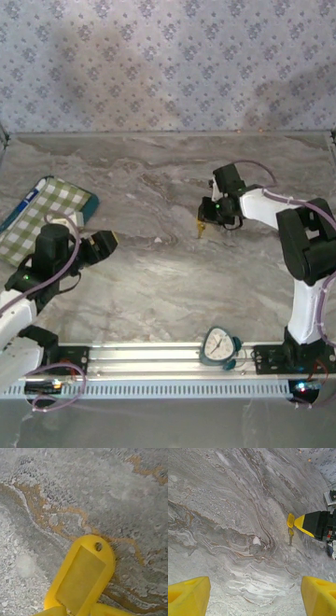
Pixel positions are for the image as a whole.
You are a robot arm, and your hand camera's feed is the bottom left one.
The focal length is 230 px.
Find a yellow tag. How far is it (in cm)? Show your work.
Position in the image: (81, 575)
Opposite edges: (60, 567), (103, 589)
Apparent span = √((103 − 60)² + (589 − 567)²) = 48 px
Real span ≈ 2.1 cm
Depth = focal length × real span ÷ apparent span = 230 × 2.1 ÷ 48 = 10.1 cm
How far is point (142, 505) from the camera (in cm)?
8.9
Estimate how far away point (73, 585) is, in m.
0.102
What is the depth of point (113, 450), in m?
0.091
